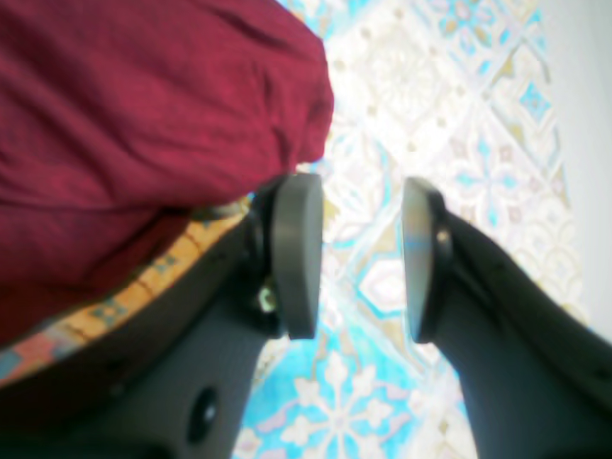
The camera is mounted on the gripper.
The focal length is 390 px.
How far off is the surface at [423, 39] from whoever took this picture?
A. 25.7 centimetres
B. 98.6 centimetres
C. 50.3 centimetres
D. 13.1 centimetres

A

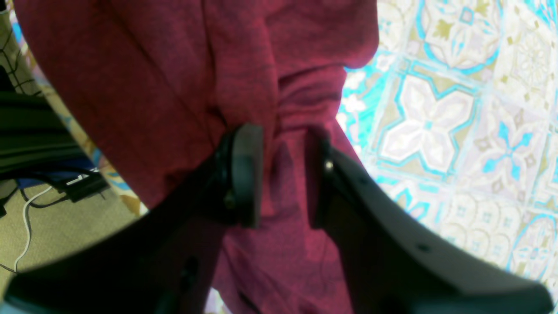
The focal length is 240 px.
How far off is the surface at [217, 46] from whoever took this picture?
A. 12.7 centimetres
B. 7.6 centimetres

A

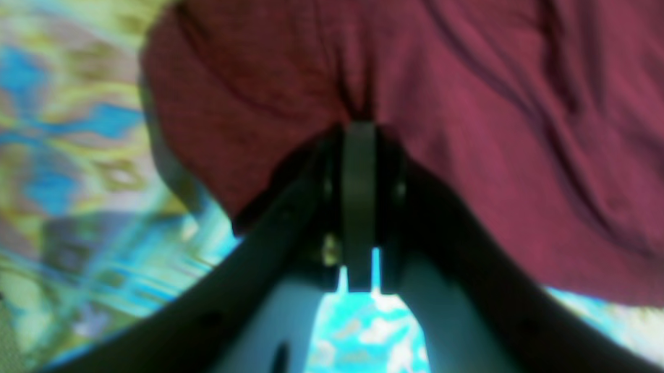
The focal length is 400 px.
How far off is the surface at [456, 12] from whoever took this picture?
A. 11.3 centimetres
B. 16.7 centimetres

B

